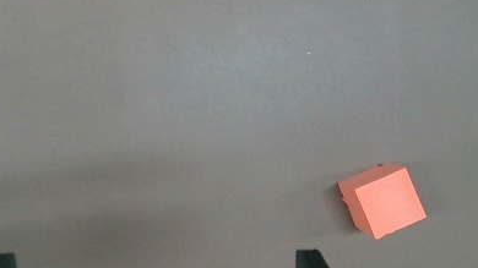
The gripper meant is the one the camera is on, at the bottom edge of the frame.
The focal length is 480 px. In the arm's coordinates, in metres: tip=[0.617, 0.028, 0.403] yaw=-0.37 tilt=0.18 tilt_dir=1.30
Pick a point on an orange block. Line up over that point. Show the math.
Orange block: at (380, 196)
Spot straight below the gripper: (183, 154)
Offset right in the picture ≈ 0.212 m
Offset up in the picture ≈ -0.043 m
Picture right, in the arm's axes = (cos(yaw), sin(yaw)) = (cos(-0.37), sin(-0.37)) = (0.932, -0.362)
Picture up, in the arm's axes = (-sin(yaw), cos(yaw)) = (0.362, 0.932)
Move = offset right · picture right + offset up · picture up = 0.212 · (0.932, -0.362) + (-0.043) · (0.362, 0.932) = (0.182, -0.117) m
New position = tip + move = (0.617, 0.028) + (0.182, -0.117) = (0.799, -0.089) m
Length of the move = √(0.182² + (-0.117)²) = 0.216 m
Lined up before the move (within 0.02 m)? 0.216 ≥ 0.02, so no
